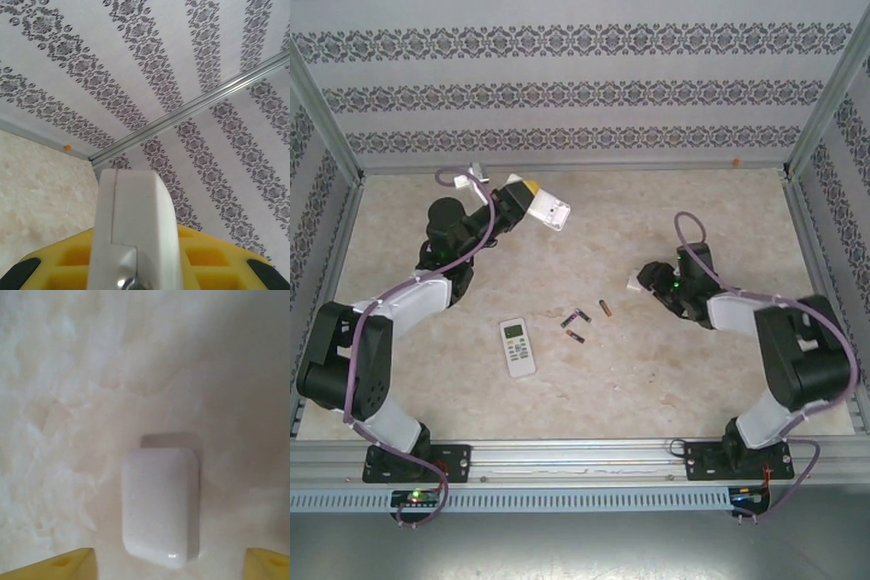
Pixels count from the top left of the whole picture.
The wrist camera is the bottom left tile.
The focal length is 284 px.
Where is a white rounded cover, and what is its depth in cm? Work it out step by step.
Position in the image: (159, 503)
Endpoints: (160, 448), (160, 563)
Size in pixels = 563 - 448 = 115 px
Physical size ≈ 5.1 cm
Distance from the camera = focal length * physical size / size in pixels = 284 * 5.1 / 115 = 12.6 cm
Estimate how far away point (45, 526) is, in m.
0.214
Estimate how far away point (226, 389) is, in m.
0.114
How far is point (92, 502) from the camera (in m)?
0.174
